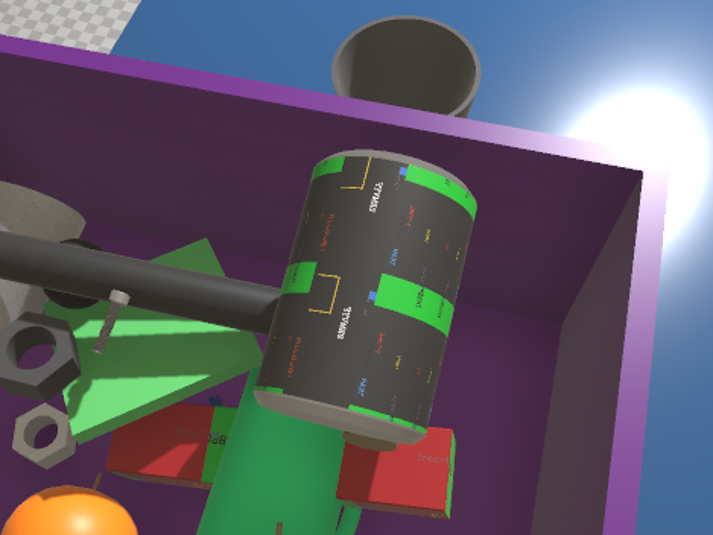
Input: Order the can located at 368,295 and the tile located at 149,356 by distance to the camera: which is closest?
Output: The can.
Input: Depth of the point at 473,441 from the viewer?
Output: About 47.9 cm.
Input: Not the pixel distance, the real one: how far is the tile located at 149,356 from the can located at 368,295?
Output: About 16.3 cm.
Input: Which of the point at 426,319 and the point at 364,490 is at the front, depth-wise?
Output: The point at 426,319.
